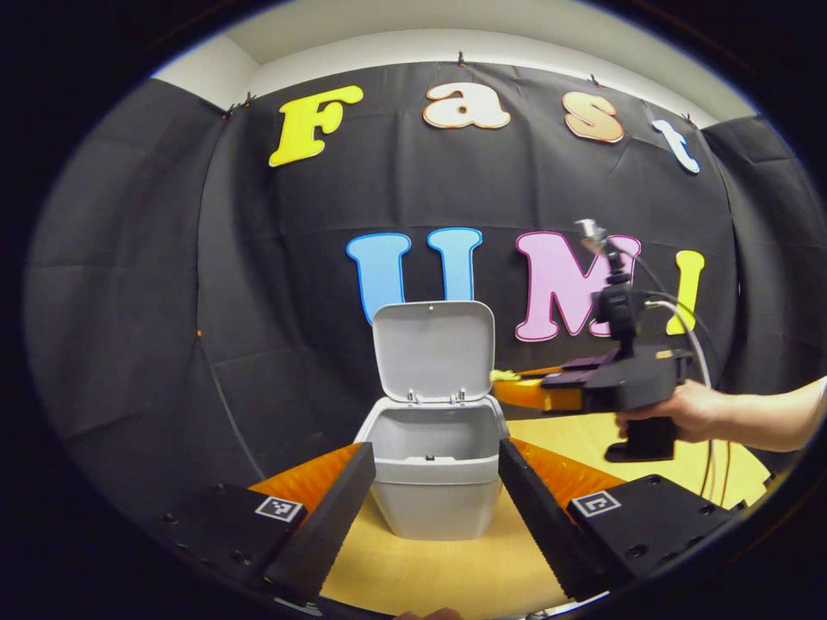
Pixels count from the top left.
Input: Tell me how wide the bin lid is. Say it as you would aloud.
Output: two hundred one millimetres
